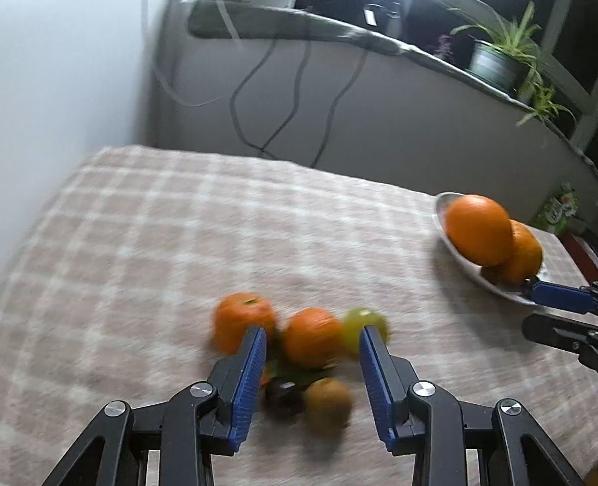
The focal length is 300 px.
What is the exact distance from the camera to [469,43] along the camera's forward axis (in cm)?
96.6

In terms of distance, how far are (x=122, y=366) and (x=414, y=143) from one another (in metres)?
0.690

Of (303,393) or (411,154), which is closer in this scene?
(303,393)

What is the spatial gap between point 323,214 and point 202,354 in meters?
0.183

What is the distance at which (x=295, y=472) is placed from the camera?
122 millimetres

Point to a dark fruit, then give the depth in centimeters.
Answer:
(281, 396), 13.8 centimeters

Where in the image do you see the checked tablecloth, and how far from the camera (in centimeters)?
(124,235), 21.5 centimeters

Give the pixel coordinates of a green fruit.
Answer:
[371, 319]

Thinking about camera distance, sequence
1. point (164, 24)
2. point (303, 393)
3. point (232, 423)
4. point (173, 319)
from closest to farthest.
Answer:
point (232, 423), point (303, 393), point (173, 319), point (164, 24)

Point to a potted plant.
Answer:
(502, 56)

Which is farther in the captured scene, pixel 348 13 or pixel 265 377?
pixel 348 13

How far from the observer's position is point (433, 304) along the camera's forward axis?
238 millimetres

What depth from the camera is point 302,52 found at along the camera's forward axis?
1.566 ft

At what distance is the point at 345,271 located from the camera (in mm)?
244

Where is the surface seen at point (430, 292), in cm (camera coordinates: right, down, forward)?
(11.9, 4.4, 24.8)

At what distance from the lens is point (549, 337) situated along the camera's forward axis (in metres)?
0.121

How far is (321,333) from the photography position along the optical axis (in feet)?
0.528

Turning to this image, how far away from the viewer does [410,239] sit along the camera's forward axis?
0.301 meters

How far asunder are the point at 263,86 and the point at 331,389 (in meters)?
0.536

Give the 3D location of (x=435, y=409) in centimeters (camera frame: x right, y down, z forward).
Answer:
(3.6, 4.4, 6.4)

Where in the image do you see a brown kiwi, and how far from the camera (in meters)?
(328, 402), 0.137 meters

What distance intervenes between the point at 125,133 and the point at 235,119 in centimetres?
22.1

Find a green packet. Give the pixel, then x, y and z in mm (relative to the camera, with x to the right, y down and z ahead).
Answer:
(560, 211), at (869, -120, 706)
